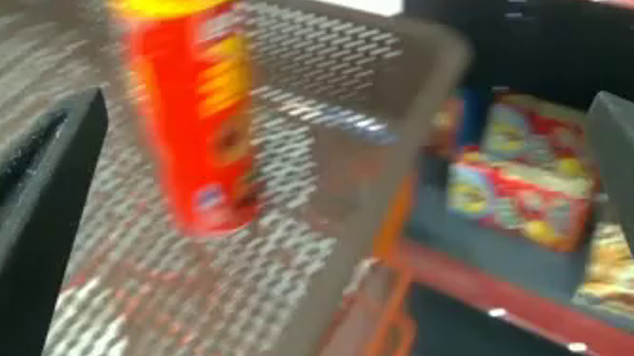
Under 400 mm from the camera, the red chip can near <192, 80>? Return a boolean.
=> true
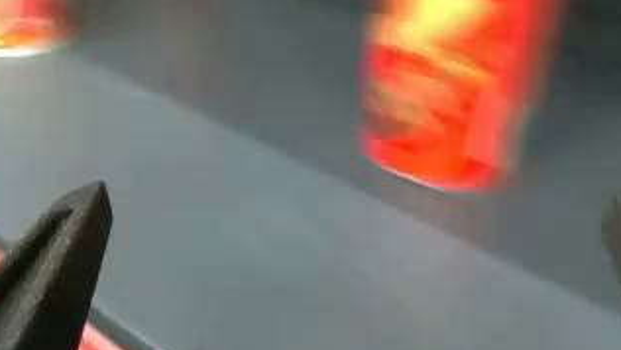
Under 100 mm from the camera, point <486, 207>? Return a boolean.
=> false
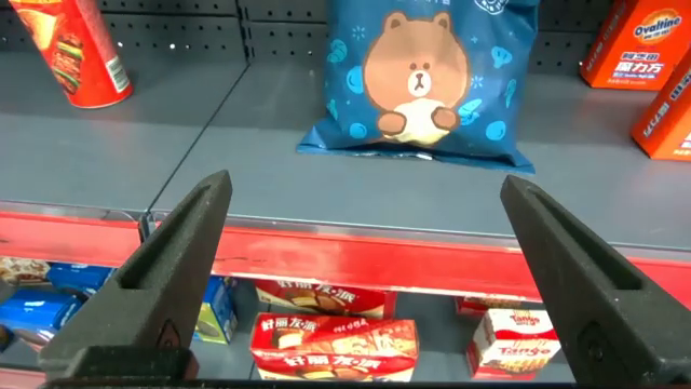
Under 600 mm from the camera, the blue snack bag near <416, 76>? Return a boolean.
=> true
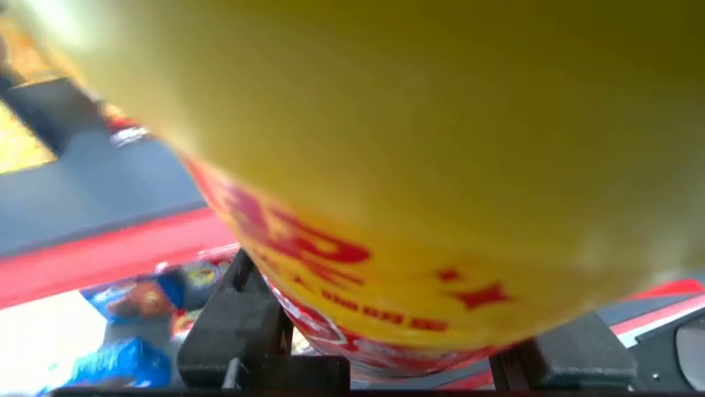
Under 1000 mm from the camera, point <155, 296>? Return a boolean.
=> true
